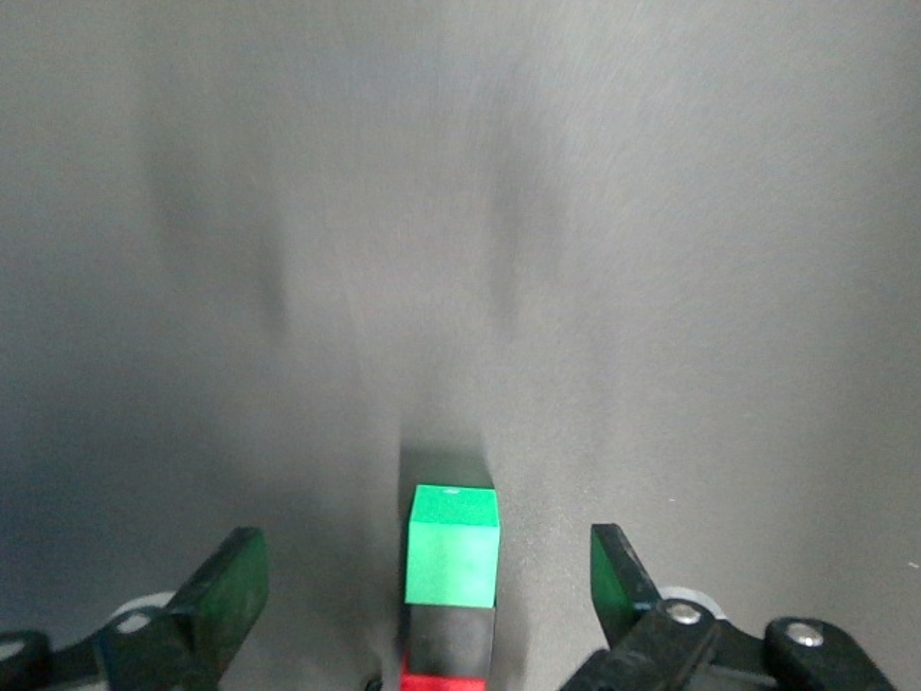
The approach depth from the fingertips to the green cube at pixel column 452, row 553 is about 4 centimeters.
